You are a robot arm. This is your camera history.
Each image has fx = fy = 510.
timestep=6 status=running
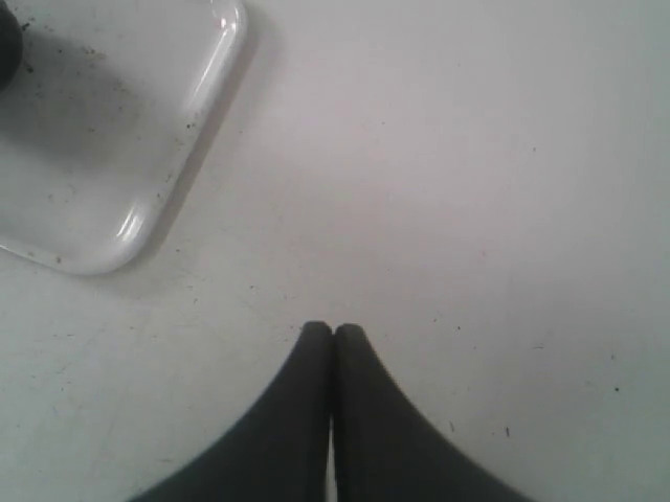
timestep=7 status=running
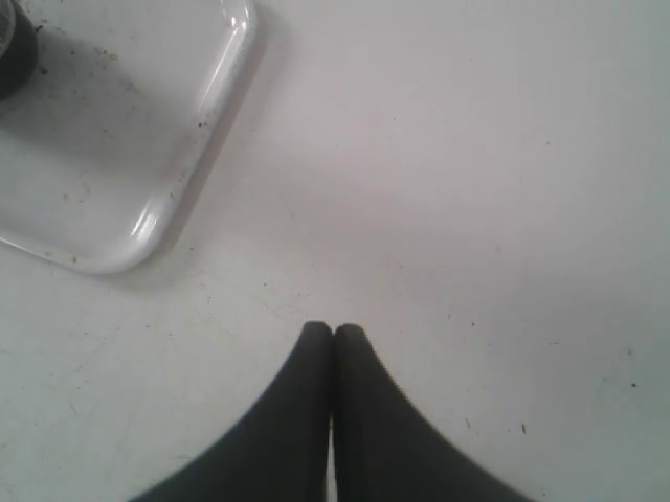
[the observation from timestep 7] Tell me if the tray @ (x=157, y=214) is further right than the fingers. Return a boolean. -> False
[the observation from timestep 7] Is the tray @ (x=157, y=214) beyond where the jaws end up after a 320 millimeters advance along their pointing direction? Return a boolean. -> False
